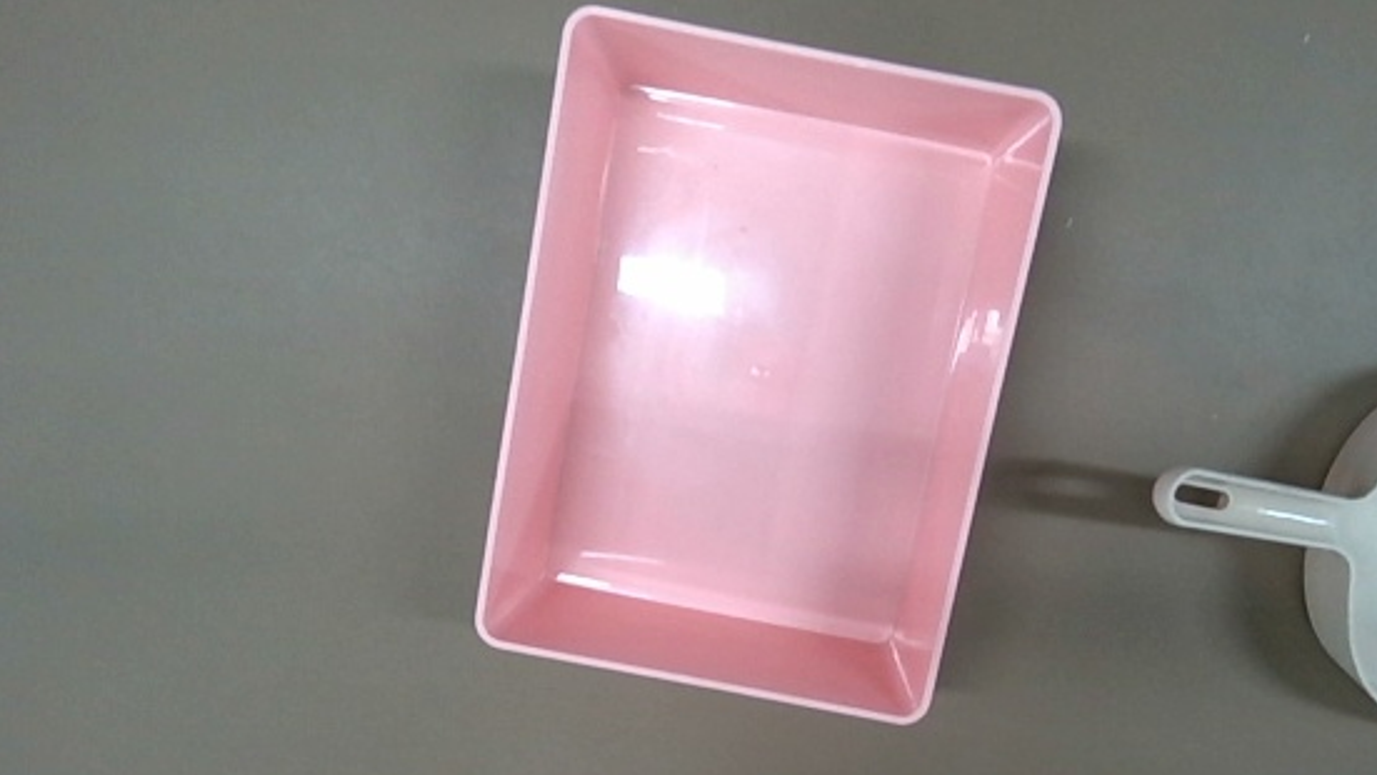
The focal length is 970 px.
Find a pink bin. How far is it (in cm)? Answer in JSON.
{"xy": [788, 233], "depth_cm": 56.4}
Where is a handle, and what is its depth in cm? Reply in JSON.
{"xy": [1233, 508], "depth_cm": 51.1}
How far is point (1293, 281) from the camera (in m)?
0.57
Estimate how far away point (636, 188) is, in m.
0.56
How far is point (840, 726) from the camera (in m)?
0.61
